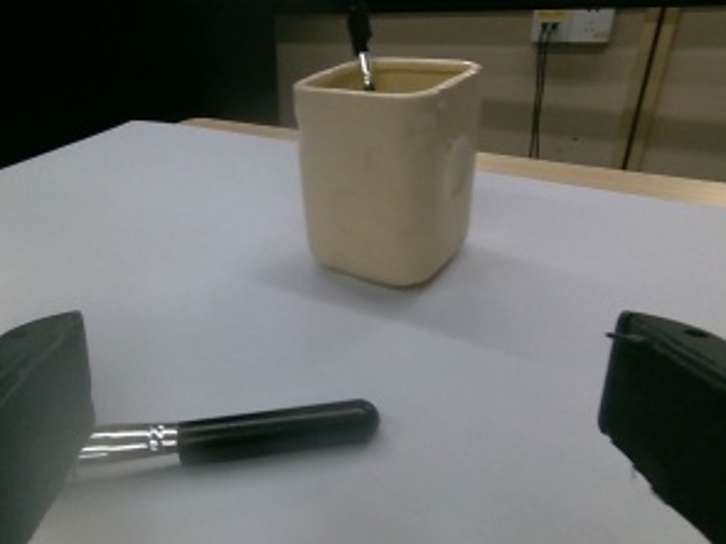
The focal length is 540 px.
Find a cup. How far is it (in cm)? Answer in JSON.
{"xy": [390, 168], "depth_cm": 26.0}
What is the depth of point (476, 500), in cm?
18.7
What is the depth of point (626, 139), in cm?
131.7
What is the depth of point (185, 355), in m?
0.273
